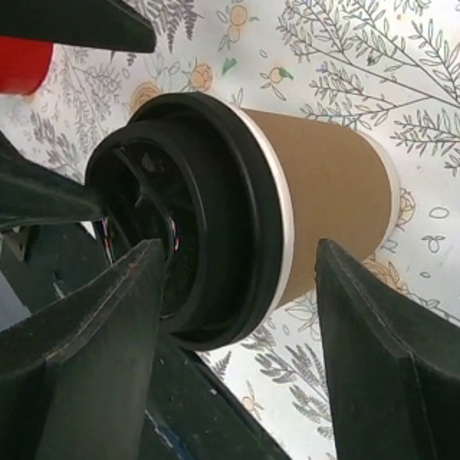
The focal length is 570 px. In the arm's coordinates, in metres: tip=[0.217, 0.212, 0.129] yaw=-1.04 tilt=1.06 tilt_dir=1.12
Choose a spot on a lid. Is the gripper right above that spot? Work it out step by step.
Lid: pixel (193, 216)
Where the gripper would land: (442, 214)
Offset right in the picture ≈ -0.026 m
Offset up in the picture ≈ 0.007 m
Picture right, in the arm's axes = (cos(yaw), sin(yaw)) = (cos(-1.04), sin(-1.04)) = (0.506, -0.862)
Picture up, in the arm's axes = (-sin(yaw), cos(yaw)) = (0.862, 0.506)
Move = offset right × picture right + offset up × picture up = -0.026 × (0.506, -0.862) + 0.007 × (0.862, 0.506) = (-0.007, 0.026) m
New position = tip + move = (0.217, 0.212) + (-0.007, 0.026) = (0.210, 0.238) m
Length of the move = √((-0.007)² + 0.026²) = 0.027 m
Lined up (within 0.02 m)? 0.027 ≥ 0.02, so no
